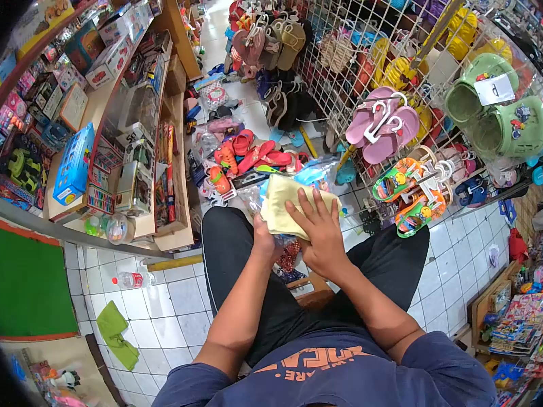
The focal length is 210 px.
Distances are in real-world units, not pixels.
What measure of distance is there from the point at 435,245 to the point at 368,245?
793 mm

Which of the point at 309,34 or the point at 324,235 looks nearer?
the point at 324,235

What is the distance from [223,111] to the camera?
1.247m

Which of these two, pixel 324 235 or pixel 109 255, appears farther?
pixel 109 255

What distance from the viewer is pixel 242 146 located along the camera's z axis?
1.042 meters

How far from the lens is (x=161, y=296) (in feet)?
3.319

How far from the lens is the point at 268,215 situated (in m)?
0.359

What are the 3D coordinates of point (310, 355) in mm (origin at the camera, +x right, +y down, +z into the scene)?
(58, 250, 271)

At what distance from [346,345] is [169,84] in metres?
1.473

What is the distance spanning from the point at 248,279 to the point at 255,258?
0.159 feet

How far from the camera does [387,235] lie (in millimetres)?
595

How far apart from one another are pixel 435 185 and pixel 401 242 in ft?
0.722

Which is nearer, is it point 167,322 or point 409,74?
point 409,74

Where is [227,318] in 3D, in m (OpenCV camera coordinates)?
(-0.094, 0.237, 0.380)

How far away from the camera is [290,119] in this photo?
1.012m

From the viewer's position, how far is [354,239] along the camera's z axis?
40.54 inches

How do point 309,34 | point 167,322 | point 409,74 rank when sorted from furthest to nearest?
point 167,322
point 309,34
point 409,74

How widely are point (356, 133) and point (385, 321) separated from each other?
483 millimetres

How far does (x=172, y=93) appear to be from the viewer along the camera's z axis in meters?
1.072

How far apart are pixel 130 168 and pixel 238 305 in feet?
1.675

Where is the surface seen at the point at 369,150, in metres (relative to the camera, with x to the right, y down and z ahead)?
(0.270, -0.147, 0.519)

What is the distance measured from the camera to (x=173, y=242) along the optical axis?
2.885ft

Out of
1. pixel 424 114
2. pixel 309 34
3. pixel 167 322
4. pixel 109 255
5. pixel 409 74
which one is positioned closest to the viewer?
pixel 409 74
